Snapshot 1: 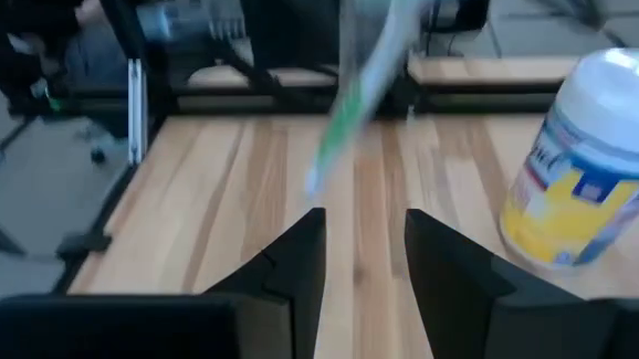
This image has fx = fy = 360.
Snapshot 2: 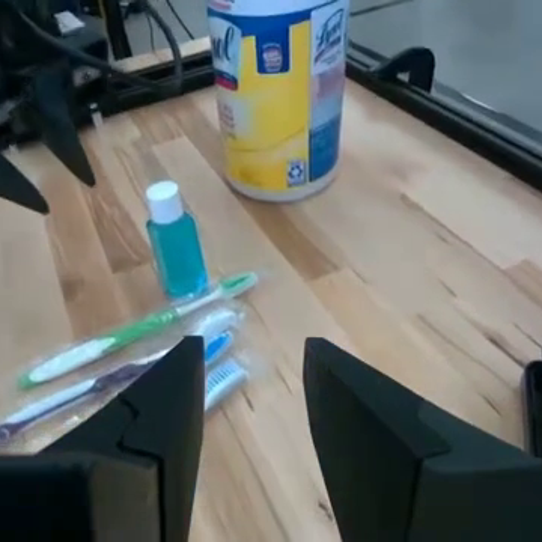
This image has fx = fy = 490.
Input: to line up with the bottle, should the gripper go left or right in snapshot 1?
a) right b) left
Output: a
